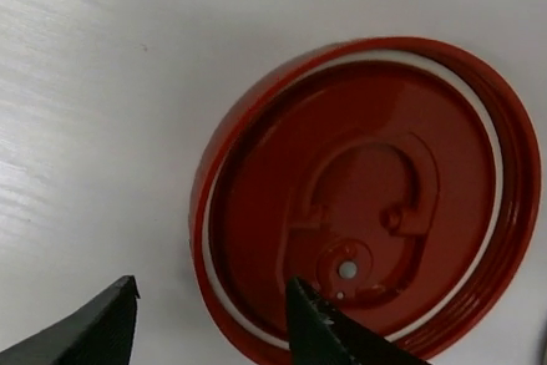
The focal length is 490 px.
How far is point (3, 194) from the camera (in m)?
0.146
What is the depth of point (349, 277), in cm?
17.0
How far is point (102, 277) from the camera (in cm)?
16.1
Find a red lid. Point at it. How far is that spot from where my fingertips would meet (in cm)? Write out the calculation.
Where the fingertips would meet: pixel (206, 289), depth ≈ 14.9 cm
Red lid: pixel (373, 172), depth ≈ 16.0 cm
Ahead = object depth − fingertip depth = 16.0 − 14.9 = 1.1 cm
Right of the fingertips ≈ 5.4 cm
Down from the fingertips ≈ -3.7 cm
Straight-line distance = √(ahead² + right² + down²) = √(1.1² + 5.4² + (-3.7)²) = 6.6 cm
